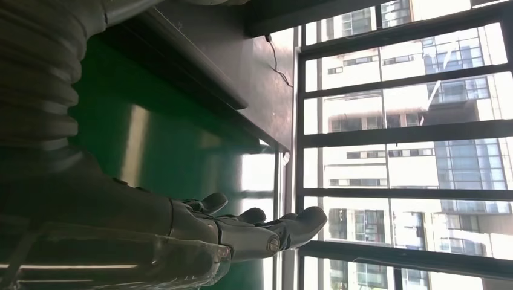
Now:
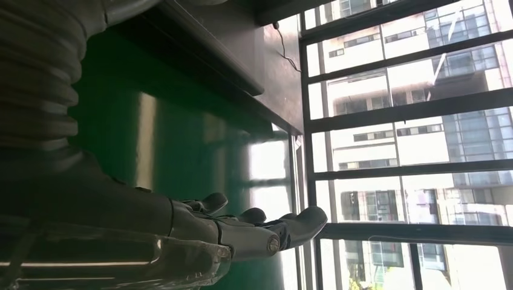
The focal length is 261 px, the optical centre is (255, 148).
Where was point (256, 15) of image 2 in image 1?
[247, 26]
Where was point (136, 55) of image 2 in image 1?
[107, 58]
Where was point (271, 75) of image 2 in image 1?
[259, 89]
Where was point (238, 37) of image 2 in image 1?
[224, 48]
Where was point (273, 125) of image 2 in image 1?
[260, 140]
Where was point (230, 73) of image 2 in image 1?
[212, 84]
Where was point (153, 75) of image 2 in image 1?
[126, 81]
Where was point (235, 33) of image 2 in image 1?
[221, 44]
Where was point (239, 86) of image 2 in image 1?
[222, 98]
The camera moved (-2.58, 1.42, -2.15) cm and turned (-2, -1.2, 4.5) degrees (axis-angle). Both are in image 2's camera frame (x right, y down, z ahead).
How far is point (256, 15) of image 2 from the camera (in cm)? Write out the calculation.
In image 1: (247, 26)
Lens distortion: small
Without the rotation = (247, 26) rotated by (2, 1.2, -4.5) degrees = (242, 16)
Parallax in x = 242 - 256 = -14 px
Pixels from centre = 242 - 255 = -13 px
Depth = (focal length * move right - pixels from centre * move ahead) / parallax = (261 * (-2.58) - (-13) * (-2.15)) / (-14) = (-673.38 - 27.95) / (-14) = -701.33 / (-14) = 50.1 cm
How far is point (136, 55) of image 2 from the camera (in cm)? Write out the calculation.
In image 1: (107, 58)
Lens distortion: small
Without the rotation = (107, 58) rotated by (2, 1.2, -4.5) degrees = (106, 61)
Parallax in x = 106 - 136 = -30 px
Pixels from centre = 106 - 255 = -149 px
Depth = (focal length * move right - pixels from centre * move ahead) / parallax = (261 * (-2.58) - (-149) * (-2.15)) / (-30) = (-673.38 - 320.35) / (-30) = -993.73 / (-30) = 33.1 cm
